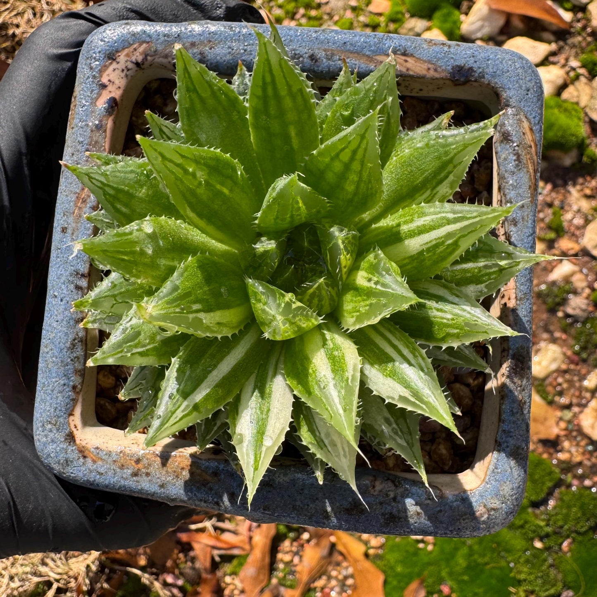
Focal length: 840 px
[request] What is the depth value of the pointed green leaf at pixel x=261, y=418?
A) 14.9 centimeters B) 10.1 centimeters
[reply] A
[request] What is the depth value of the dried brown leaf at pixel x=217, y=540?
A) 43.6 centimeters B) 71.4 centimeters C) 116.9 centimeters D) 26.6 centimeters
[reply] D
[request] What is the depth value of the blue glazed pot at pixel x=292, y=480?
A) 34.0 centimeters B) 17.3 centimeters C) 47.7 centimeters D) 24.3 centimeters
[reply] B
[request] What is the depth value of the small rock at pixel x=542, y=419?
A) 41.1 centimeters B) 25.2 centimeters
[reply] B
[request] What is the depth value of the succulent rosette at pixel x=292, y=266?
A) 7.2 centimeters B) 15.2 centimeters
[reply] B
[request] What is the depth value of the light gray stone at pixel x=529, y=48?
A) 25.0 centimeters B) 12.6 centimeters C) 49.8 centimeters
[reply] A
